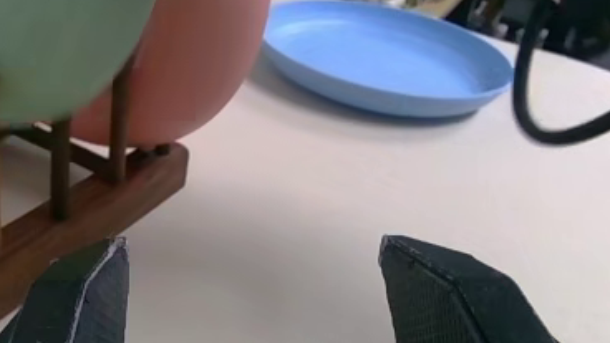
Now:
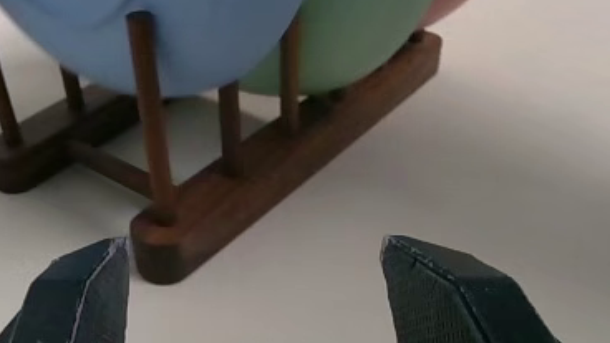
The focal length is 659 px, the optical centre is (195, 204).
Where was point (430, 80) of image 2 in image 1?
[176, 193]
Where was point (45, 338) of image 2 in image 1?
on the gripper
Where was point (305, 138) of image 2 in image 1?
[11, 265]
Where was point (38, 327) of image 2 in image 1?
on the gripper
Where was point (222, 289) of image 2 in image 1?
out of view
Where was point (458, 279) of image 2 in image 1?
on the gripper
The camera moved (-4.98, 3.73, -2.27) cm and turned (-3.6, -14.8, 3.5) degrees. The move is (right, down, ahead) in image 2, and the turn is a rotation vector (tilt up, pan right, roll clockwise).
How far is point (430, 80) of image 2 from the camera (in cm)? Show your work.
In image 1: (176, 193)
Lens distortion: small
With the camera's turn undone = (176, 193) rotated by (3.6, 14.8, -3.5) degrees = (347, 146)
Shift in x = 347 - 430 = -83 px
Pixels from centre = 347 - 195 = 152 px
Depth = (focal length × move right - pixels from centre × move ahead) / shift = (659 × (-4.98) - 152 × (-2.27)) / (-83) = (-3281.82 - (-345.04)) / (-83) = -2936.78 / (-83) = 35.4 cm
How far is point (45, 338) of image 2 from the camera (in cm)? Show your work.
In image 1: it moves with the camera, so can't triangulate
Depth ≈ 7.1 cm
